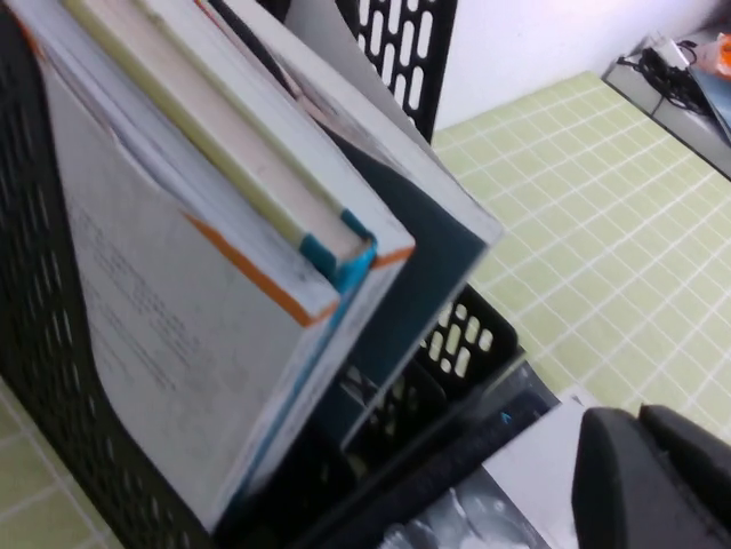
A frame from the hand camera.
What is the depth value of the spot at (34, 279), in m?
0.34 meters
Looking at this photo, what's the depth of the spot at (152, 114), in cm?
22 centimeters
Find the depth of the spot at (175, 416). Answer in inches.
12 inches
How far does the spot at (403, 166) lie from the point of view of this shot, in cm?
24 centimeters
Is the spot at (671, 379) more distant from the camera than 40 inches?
no
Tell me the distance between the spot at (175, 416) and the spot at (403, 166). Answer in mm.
144 millimeters
